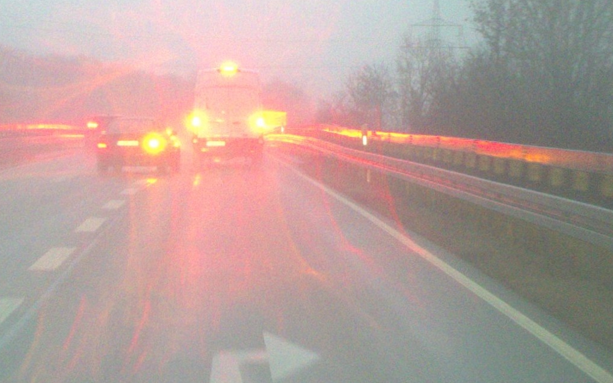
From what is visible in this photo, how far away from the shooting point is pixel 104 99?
160 ft

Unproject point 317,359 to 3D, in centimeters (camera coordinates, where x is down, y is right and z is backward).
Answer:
(98, 7, -1214)

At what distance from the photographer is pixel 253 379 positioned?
11.5 metres

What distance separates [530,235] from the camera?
2318 cm

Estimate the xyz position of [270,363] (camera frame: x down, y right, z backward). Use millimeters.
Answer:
(1005, -213, -12150)

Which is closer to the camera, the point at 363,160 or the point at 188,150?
the point at 363,160

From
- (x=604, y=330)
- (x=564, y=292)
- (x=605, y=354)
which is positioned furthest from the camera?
(x=564, y=292)

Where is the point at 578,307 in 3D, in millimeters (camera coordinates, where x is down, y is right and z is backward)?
(840, 1986, -15176)

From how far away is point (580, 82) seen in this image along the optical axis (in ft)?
137

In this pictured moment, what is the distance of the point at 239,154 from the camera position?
5627 centimetres

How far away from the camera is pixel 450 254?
21.1 meters

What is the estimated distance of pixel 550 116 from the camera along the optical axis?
42613mm

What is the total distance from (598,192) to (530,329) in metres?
5.11

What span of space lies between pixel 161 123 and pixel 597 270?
30277mm

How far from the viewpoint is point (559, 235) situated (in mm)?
23165

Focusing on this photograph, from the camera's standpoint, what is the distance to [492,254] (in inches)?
824

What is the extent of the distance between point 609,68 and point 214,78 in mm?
17096

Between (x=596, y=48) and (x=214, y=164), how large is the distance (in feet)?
56.9

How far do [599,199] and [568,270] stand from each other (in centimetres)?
91

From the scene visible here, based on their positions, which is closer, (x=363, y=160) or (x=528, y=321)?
(x=528, y=321)

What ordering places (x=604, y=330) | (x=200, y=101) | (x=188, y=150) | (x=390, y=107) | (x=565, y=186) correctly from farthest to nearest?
(x=200, y=101)
(x=188, y=150)
(x=390, y=107)
(x=565, y=186)
(x=604, y=330)

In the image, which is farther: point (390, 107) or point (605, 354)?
point (390, 107)

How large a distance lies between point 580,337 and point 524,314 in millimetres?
1787
